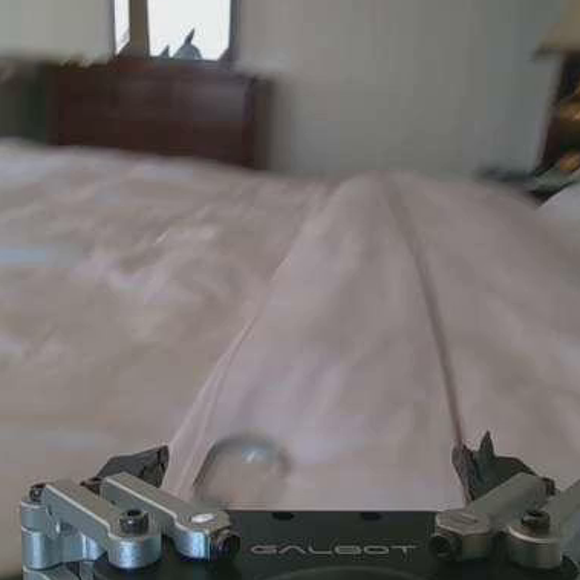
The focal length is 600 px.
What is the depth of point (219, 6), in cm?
332.7
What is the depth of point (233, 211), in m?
1.260
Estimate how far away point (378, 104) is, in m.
3.420
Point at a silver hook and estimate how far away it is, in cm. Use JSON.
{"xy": [245, 455], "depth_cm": 41.2}
